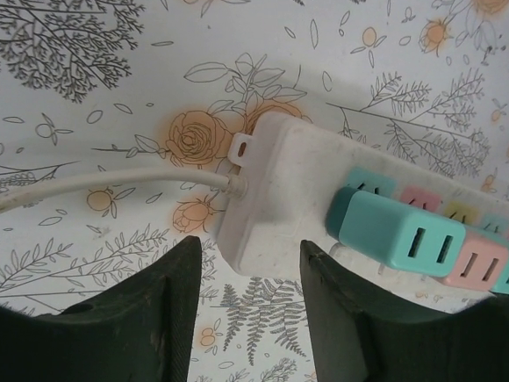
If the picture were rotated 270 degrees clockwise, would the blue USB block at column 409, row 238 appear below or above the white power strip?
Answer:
above
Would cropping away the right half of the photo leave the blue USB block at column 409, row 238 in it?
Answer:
no
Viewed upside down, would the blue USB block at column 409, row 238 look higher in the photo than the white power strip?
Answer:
yes
